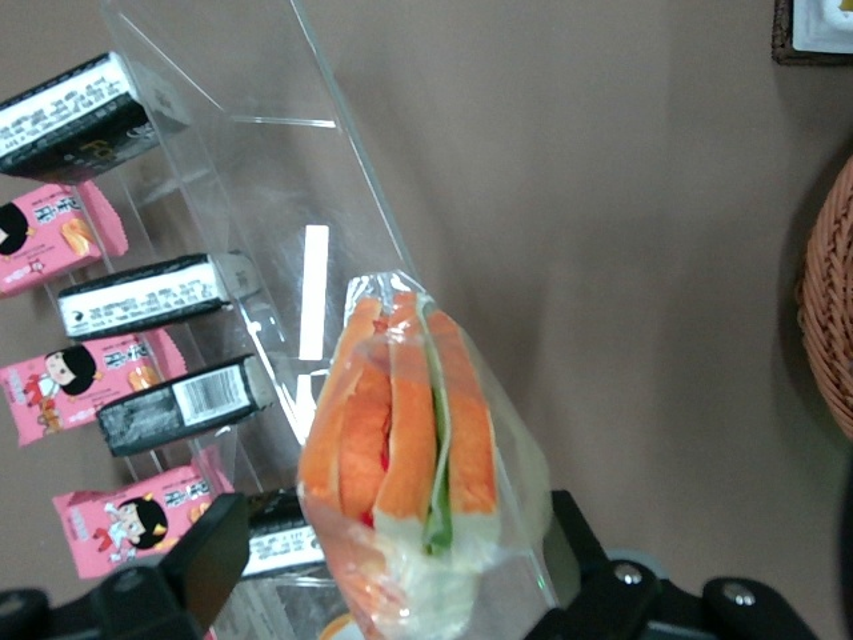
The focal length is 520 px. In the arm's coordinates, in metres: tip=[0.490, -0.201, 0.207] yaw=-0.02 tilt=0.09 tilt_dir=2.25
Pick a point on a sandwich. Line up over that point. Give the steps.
Sandwich: pixel (399, 440)
Going straight down, the gripper lands at: (400, 497)
Error right in the picture ≈ 0.002 m
Error up in the picture ≈ 0.025 m
Picture right, in the arm's axes = (cos(yaw), sin(yaw)) = (cos(-0.02), sin(-0.02)) = (1.000, -0.020)
Picture up, in the arm's axes = (-sin(yaw), cos(yaw)) = (0.020, 1.000)
Move = error right × picture right + error up × picture up = 0.002 × (1.000, -0.020) + 0.025 × (0.020, 1.000) = (0.003, 0.025) m
New position = tip + move = (0.490, -0.201) + (0.003, 0.025) = (0.493, -0.176) m
Length of the move = √(0.003² + 0.025²) = 0.025 m
Lined up to begin with (within 0.02 m)? 0.025 ≥ 0.02, so no
